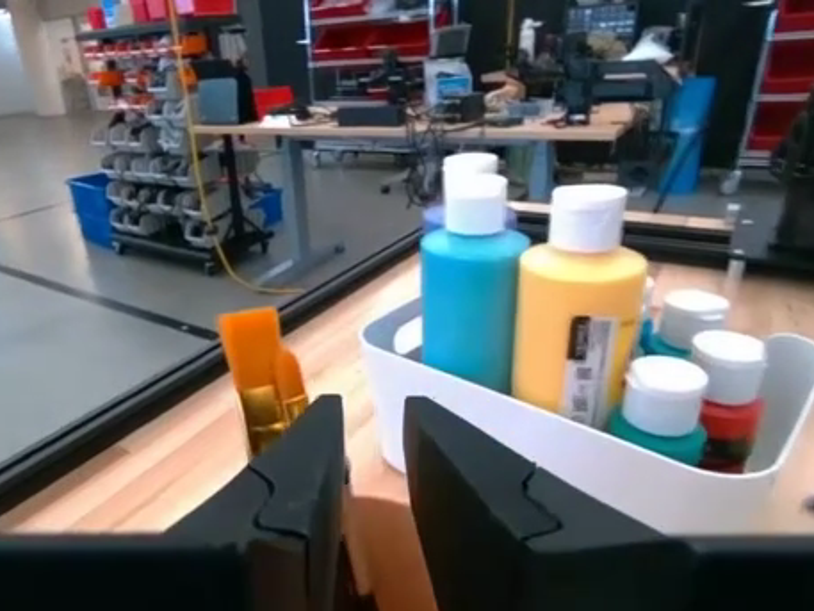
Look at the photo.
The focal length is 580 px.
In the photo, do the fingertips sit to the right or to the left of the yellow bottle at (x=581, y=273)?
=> left
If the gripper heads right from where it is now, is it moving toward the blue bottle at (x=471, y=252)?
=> yes
